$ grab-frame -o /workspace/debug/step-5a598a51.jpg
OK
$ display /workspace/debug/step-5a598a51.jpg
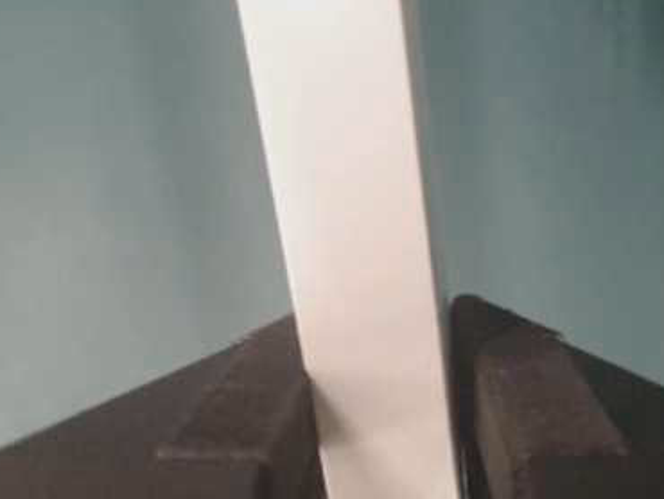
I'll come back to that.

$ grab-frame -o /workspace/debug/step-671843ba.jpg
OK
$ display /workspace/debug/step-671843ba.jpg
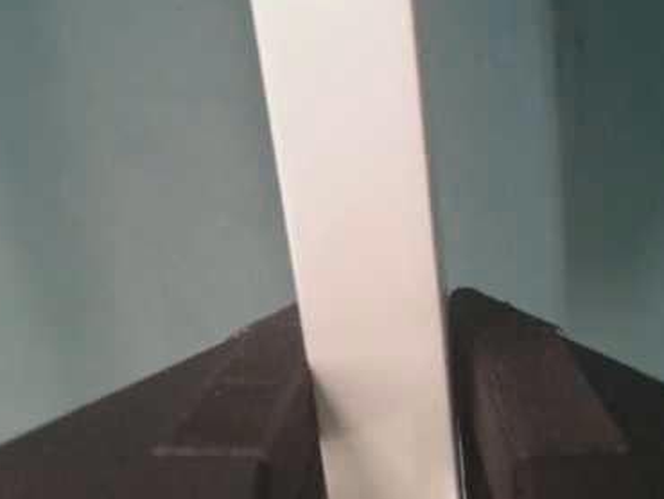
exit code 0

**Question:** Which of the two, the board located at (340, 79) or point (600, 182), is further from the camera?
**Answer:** Point (600, 182)

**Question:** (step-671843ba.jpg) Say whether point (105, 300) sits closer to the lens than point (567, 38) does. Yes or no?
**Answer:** No

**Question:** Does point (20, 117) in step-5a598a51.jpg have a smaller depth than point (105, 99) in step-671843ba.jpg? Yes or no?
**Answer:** No

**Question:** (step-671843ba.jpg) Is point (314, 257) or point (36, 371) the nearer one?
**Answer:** Point (314, 257)

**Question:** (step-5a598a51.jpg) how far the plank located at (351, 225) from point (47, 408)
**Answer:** 0.304 m

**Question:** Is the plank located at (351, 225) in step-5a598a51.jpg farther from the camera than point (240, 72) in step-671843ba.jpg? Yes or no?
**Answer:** No

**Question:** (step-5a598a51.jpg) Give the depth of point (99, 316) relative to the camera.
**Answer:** 0.381 m

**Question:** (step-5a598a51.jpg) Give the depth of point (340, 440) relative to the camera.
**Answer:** 0.126 m

